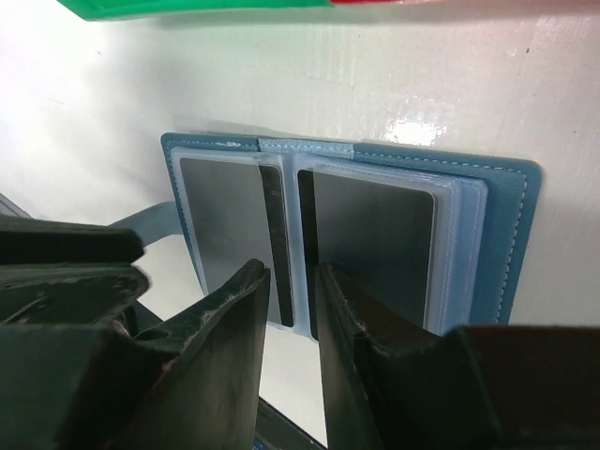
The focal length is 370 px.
pixel [512, 291] camera depth - 11.3 cm
viewer distance to pixel [413, 18] - 10.2 cm
closer to camera (pixel [70, 88] vs pixel [528, 115]) - pixel [528, 115]
measured depth of pixel [204, 64] - 15.9 cm
pixel [480, 262] depth from viewpoint - 11.3 cm
pixel [315, 84] camera distance - 13.0 cm
line length pixel [70, 88] to pixel [528, 115] - 26.5 cm
point-to-point distance pixel [512, 291]–pixel [480, 262] - 1.3 cm
